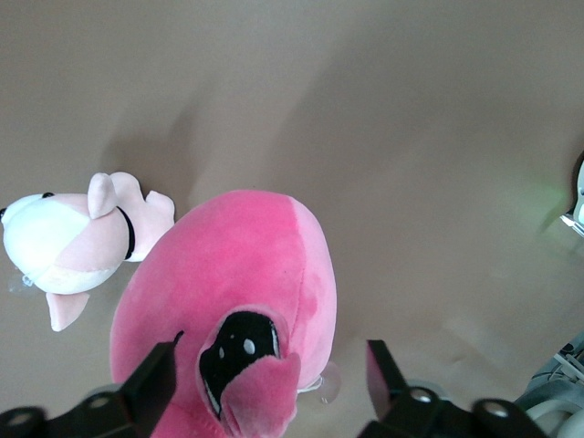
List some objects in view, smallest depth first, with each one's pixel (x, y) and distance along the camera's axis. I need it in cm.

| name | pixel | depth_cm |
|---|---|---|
| pink plush toy | [246, 276] | 16.8 |
| white dog plush toy | [65, 245] | 32.4 |

